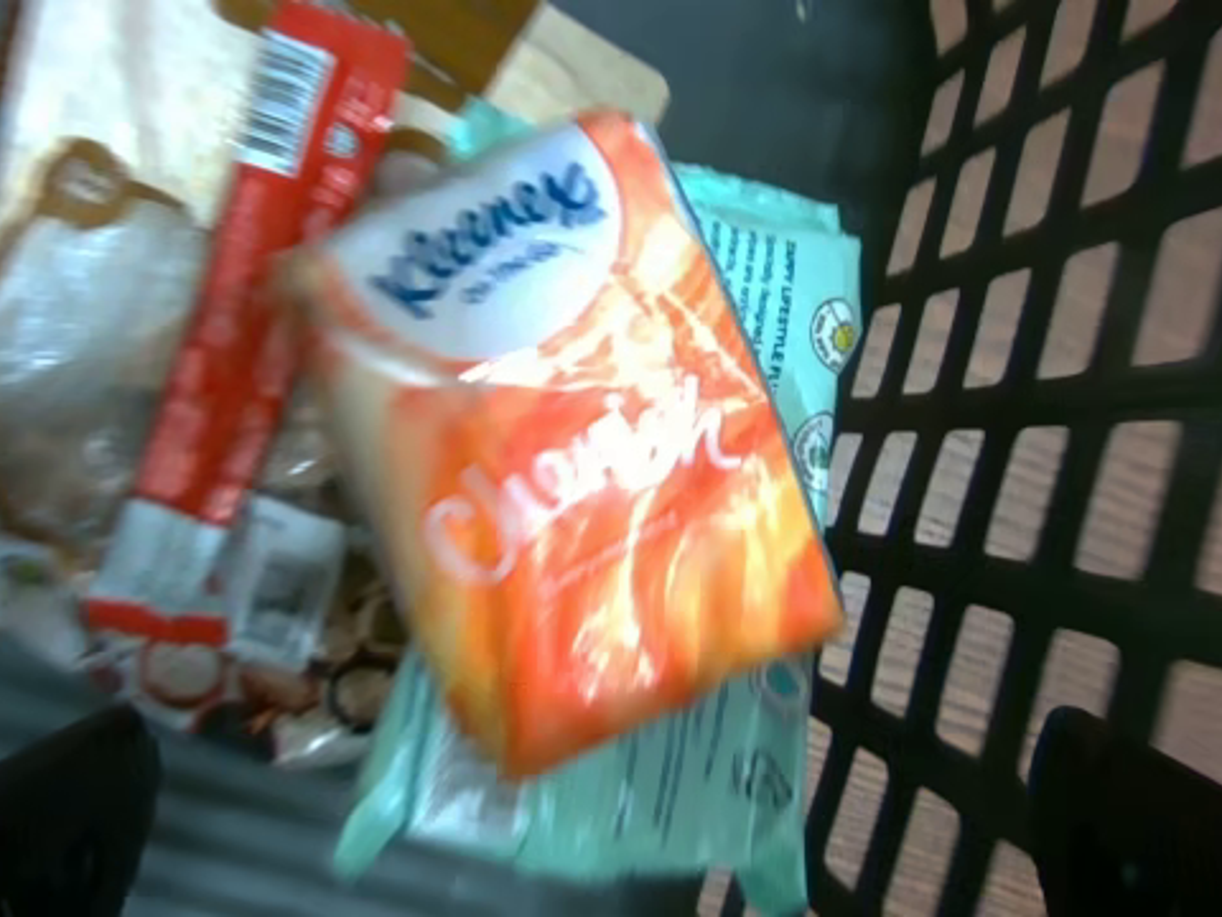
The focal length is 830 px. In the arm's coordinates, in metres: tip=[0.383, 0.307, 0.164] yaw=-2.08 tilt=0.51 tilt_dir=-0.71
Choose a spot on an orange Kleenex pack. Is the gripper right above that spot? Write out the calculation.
Orange Kleenex pack: pixel (530, 360)
Where the gripper would land: (566, 733)
Error right in the picture ≈ -0.005 m
Error up in the picture ≈ 0.046 m
Picture right, in the arm's axes = (cos(yaw), sin(yaw)) = (cos(-2.08), sin(-2.08)) = (-0.487, -0.873)
Picture up, in the arm's axes = (-sin(yaw), cos(yaw)) = (0.873, -0.487)
Move = error right × picture right + error up × picture up = -0.005 × (-0.487, -0.873) + 0.046 × (0.873, -0.487) = (0.043, -0.018) m
Goal = tip + move = (0.383, 0.307) + (0.043, -0.018) = (0.426, 0.289) m
Distance to move = √(0.043² + (-0.018)²) = 0.047 m
Lined up (within 0.02 m)? 0.047 ≥ 0.02, so no
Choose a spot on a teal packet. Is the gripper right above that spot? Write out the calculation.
Teal packet: pixel (675, 801)
Where the gripper would land: (566, 733)
Error right in the picture ≈ 0.022 m
Error up in the picture ≈ -0.022 m
Picture right, in the arm's axes = (cos(yaw), sin(yaw)) = (cos(-2.08), sin(-2.08)) = (-0.487, -0.873)
Picture up, in the arm's axes = (-sin(yaw), cos(yaw)) = (0.873, -0.487)
Move = error right × picture right + error up × picture up = 0.022 × (-0.487, -0.873) + (-0.022) × (0.873, -0.487) = (-0.030, -0.008) m
Goal = tip + move = (0.383, 0.307) + (-0.030, -0.008) = (0.353, 0.299) m
Distance to move = √((-0.030)² + (-0.008)²) = 0.031 m
Lined up (within 0.02 m)? 0.031 ≥ 0.02, so no
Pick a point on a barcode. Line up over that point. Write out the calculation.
Barcode: pixel (299, 64)
Where the gripper would land: (566, 733)
Error right in the picture ≈ -0.056 m
Error up in the picture ≈ 0.131 m
Picture right, in the arm's axes = (cos(yaw), sin(yaw)) = (cos(-2.08), sin(-2.08)) = (-0.487, -0.873)
Picture up, in the arm's axes = (-sin(yaw), cos(yaw)) = (0.873, -0.487)
Move = error right × picture right + error up × picture up = -0.056 × (-0.487, -0.873) + 0.131 × (0.873, -0.487) = (0.142, -0.015) m
Goal = tip + move = (0.383, 0.307) + (0.142, -0.015) = (0.525, 0.292) m
Distance to move = √(0.142² + (-0.015)²) = 0.143 m
Lined up before the move (within 0.02 m)? 0.143 ≥ 0.02, so no
